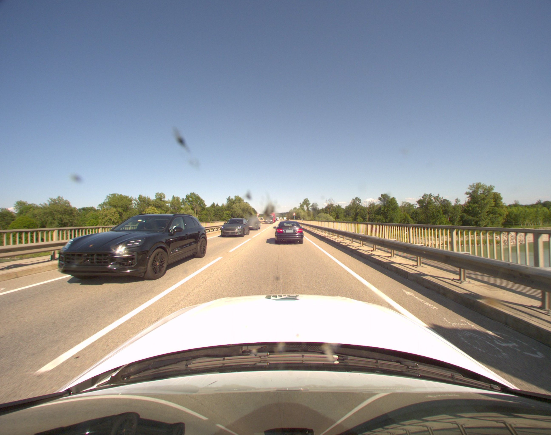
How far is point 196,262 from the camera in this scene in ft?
24.4

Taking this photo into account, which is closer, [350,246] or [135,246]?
[135,246]

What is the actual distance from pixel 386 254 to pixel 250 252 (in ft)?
18.6

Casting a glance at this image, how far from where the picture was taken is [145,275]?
505 cm

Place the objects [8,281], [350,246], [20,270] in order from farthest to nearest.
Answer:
[350,246] → [20,270] → [8,281]

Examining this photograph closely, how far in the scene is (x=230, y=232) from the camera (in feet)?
55.0

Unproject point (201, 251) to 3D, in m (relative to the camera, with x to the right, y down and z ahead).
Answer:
(-3.04, 1.36, 8.08)

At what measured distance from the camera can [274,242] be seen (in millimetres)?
13612

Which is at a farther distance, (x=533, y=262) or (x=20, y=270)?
(x=20, y=270)

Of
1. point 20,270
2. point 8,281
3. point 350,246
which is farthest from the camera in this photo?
point 350,246

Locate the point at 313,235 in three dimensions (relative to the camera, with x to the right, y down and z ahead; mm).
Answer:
(3231, 1776, 19305)

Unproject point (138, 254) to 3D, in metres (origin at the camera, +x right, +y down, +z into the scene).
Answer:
(-3.28, 0.88, 4.80)

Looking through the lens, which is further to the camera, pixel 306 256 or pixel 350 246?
pixel 350 246

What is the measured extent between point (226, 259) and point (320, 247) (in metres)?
5.23

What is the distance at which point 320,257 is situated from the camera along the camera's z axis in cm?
819

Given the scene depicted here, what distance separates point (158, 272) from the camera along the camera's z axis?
5.23 meters

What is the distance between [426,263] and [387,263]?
3.31 ft

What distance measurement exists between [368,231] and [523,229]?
24.3ft

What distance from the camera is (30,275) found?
5.60m

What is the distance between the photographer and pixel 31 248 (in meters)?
5.91

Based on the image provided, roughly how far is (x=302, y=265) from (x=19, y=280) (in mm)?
7551

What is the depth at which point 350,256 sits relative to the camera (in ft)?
27.7

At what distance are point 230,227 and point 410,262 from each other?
13220 mm
